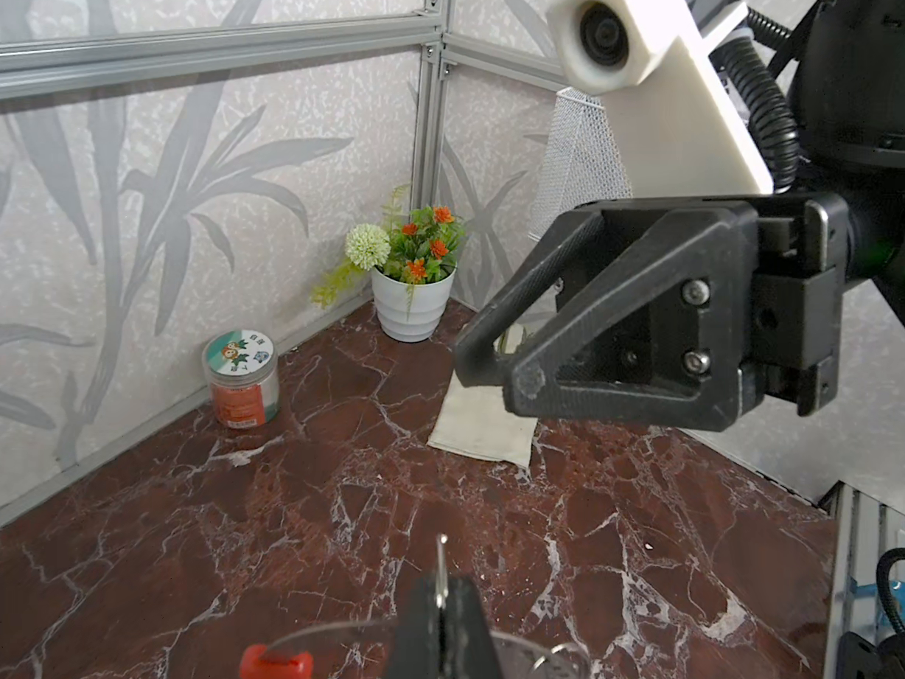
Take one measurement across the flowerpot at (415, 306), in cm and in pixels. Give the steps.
Actual size ≈ 10.3 cm
Edge pixels: (375, 305), (444, 307)
Size in pixels = sqrt((444 - 375)^2 + (307 - 305)^2) = 69 px
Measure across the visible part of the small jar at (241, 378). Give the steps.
Actual size ≈ 7.6 cm
Edge pixels: (210, 387), (276, 369)
Size in pixels = sqrt((276 - 210)^2 + (387 - 369)^2) = 68 px
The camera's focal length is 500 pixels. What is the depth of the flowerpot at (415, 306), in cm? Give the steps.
Depth = focal length * actual size / size in pixels = 500 * 10.3 / 69 = 74.6 cm
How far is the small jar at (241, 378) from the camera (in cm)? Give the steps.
Depth = focal length * actual size / size in pixels = 500 * 7.6 / 68 = 55.9 cm
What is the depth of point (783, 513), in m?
0.621
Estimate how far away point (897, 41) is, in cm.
16.6
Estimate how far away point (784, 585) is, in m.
0.551
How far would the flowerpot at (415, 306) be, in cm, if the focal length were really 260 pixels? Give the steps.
Depth = focal length * actual size / size in pixels = 260 * 10.3 / 69 = 38.8 cm
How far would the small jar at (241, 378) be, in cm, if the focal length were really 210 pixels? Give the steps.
Depth = focal length * actual size / size in pixels = 210 * 7.6 / 68 = 23.5 cm
